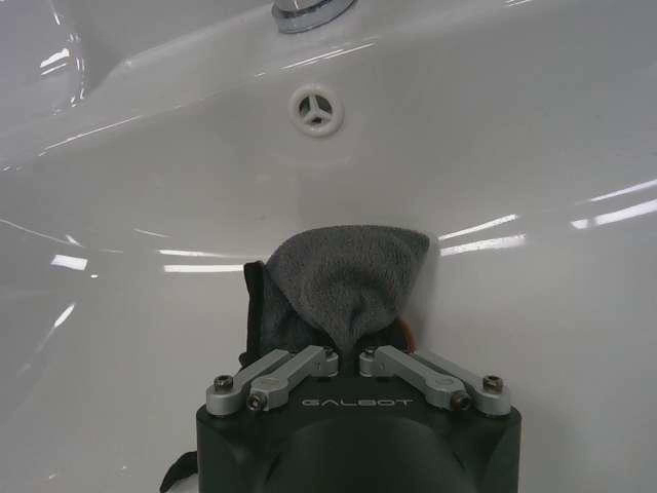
1. width of the drain at [315, 108]? Measure in centimetres. Answer in JSON.
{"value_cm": 2.9}
2. From the camera's point of view, is the small dark grey towel at [341, 281] or the drain at [315, 108] farther away? Answer in JSON.
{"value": "drain"}
3. Give me the depth of the white washbasin. Measure in centimetres. Answer in JSON.
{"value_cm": 19.2}
